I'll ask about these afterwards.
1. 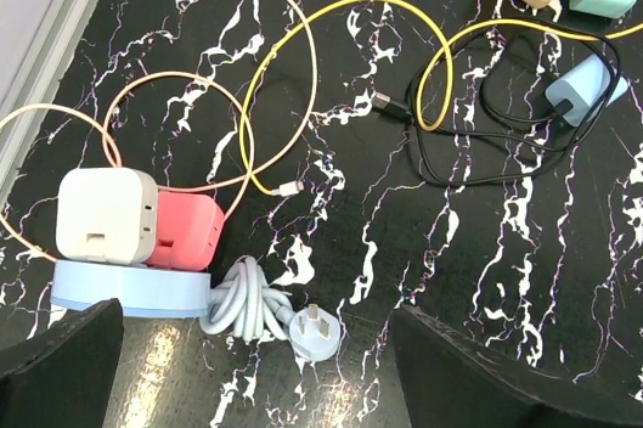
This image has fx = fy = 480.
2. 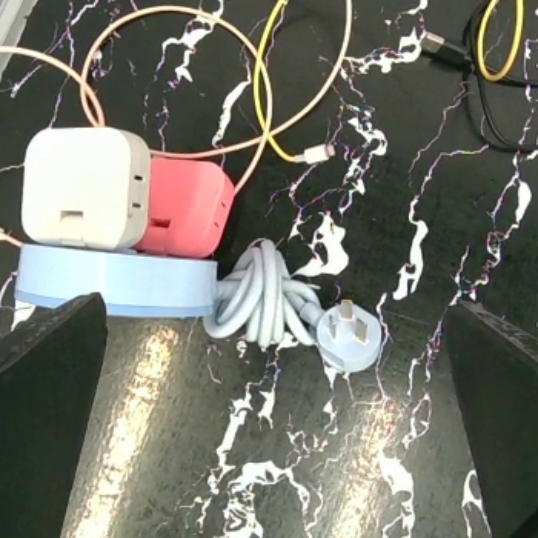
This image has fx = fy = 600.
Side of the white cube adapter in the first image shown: left.
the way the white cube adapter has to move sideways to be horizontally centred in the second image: right.
